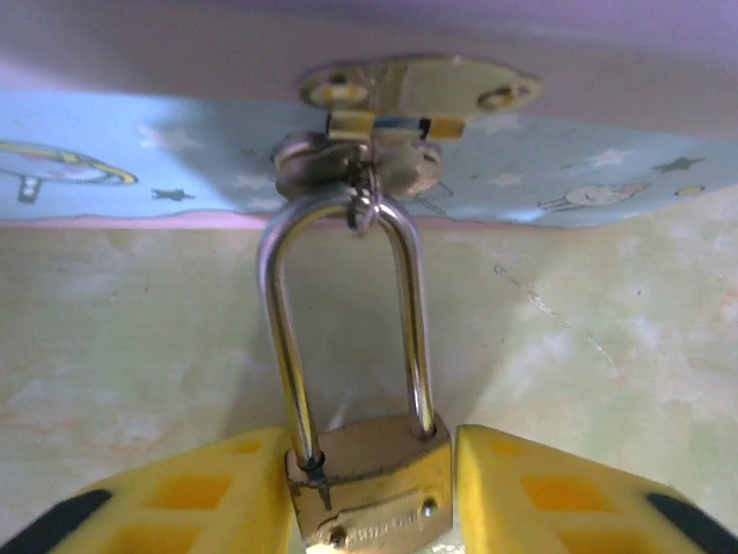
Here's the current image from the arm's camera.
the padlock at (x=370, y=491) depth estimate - 7.9 cm
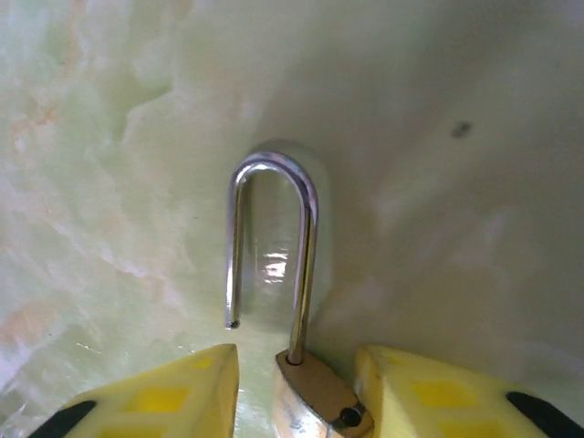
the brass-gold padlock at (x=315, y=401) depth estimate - 8.0 cm
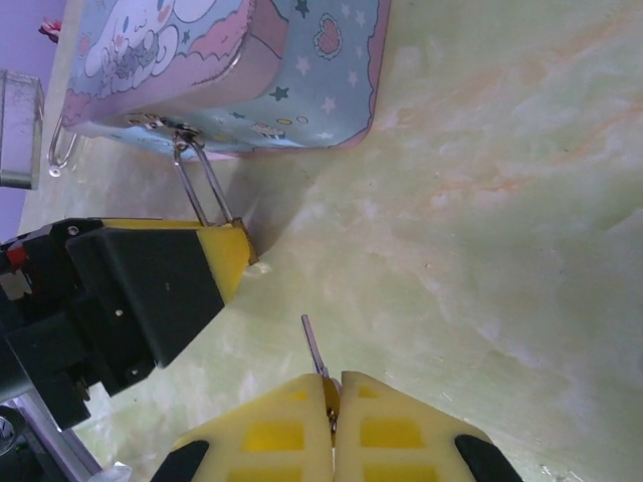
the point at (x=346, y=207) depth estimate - 17.9 cm
